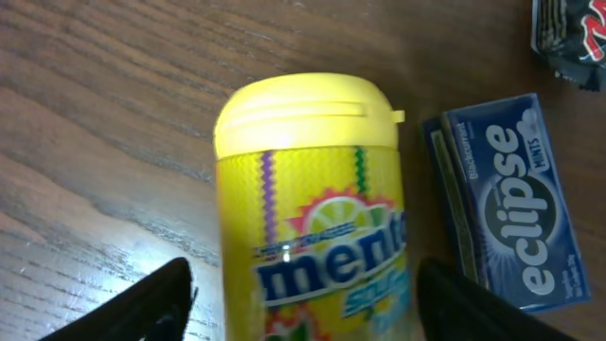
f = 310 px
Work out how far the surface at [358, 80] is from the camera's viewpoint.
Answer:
approximately 8.9 centimetres
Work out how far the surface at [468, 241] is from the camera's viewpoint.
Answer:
approximately 11.3 centimetres
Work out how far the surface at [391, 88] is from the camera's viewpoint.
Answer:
approximately 13.4 centimetres
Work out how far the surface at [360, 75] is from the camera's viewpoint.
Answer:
approximately 13.4 centimetres
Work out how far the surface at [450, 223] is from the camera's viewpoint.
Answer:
approximately 12.2 centimetres
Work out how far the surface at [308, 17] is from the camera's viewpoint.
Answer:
approximately 13.5 centimetres
